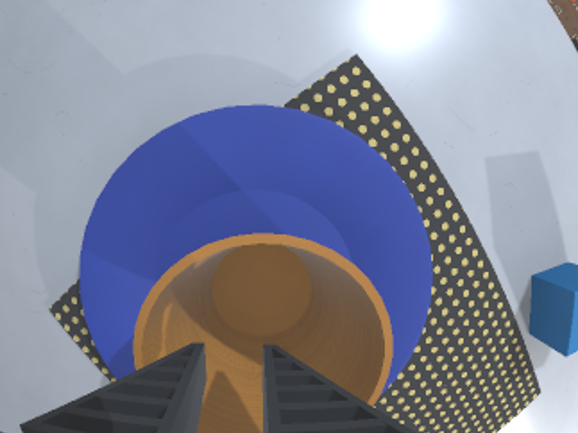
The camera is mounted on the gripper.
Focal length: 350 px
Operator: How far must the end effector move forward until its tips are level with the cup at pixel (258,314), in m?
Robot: 0.073
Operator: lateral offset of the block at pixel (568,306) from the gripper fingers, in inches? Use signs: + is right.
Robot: +8.3
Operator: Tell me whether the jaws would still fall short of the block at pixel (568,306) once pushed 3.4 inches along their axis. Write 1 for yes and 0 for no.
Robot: 0
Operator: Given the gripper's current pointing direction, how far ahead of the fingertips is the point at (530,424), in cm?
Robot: 7.9
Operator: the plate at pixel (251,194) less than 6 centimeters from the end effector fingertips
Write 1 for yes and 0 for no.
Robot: 0
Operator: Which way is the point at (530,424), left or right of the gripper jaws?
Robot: right
